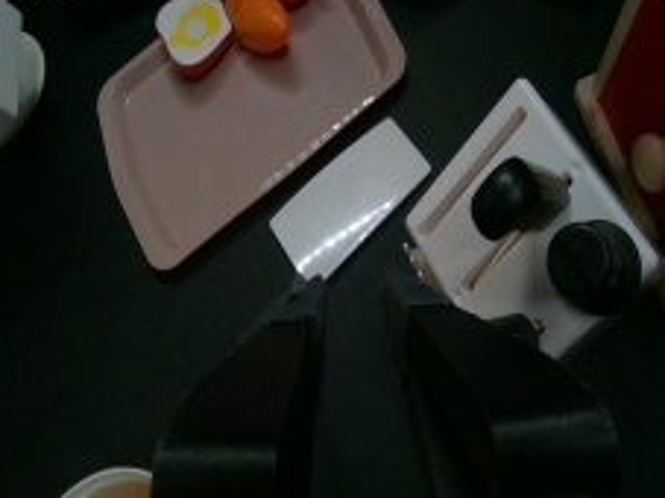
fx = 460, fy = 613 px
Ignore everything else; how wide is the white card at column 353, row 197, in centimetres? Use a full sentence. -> Width-wise, the white card at column 353, row 197 comes in at 5.5 centimetres.
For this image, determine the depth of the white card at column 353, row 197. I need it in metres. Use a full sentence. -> The range from the camera to the white card at column 353, row 197 is 0.328 metres.
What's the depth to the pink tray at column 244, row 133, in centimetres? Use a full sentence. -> In camera coordinates, the pink tray at column 244, row 133 has a depth of 35.9 centimetres.
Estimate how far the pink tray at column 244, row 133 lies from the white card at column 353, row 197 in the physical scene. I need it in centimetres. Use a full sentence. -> The segment joining the white card at column 353, row 197 and the pink tray at column 244, row 133 has a length of 9.8 centimetres.
